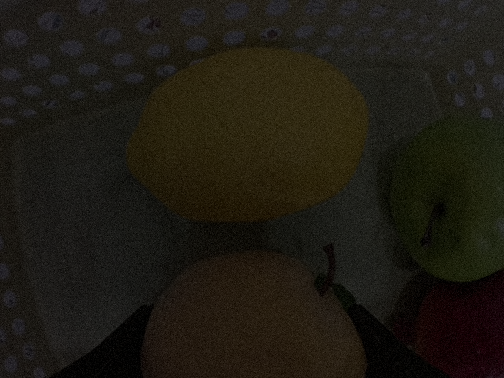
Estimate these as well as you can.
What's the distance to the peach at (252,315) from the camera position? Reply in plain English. Its depth is about 6.1cm.
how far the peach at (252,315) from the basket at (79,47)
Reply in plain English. Best guess: 10.2cm.
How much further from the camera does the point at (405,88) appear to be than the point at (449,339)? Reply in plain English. Close to 5.8cm.
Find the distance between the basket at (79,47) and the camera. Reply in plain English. I'd say 7.3cm.
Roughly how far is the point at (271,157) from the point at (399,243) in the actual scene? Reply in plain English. The distance is about 10.6cm.
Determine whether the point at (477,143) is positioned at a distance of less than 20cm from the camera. Yes
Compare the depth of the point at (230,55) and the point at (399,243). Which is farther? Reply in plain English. The point at (399,243), it's more distant.
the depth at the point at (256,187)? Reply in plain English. 7.3cm, roughly.
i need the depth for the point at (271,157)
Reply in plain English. 7.1cm or so.
